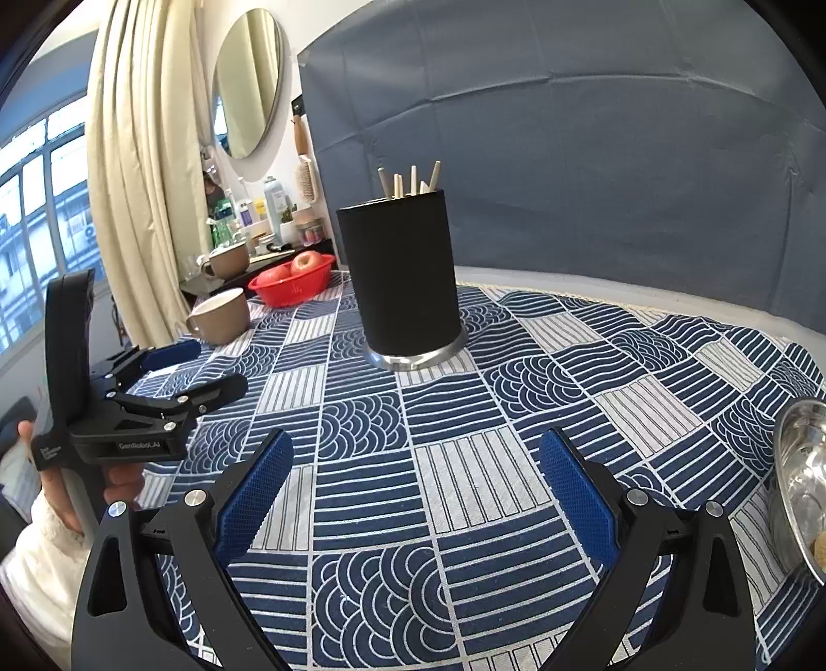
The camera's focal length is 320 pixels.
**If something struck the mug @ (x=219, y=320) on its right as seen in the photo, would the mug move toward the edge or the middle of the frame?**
the edge

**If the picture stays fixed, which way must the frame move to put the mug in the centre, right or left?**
left

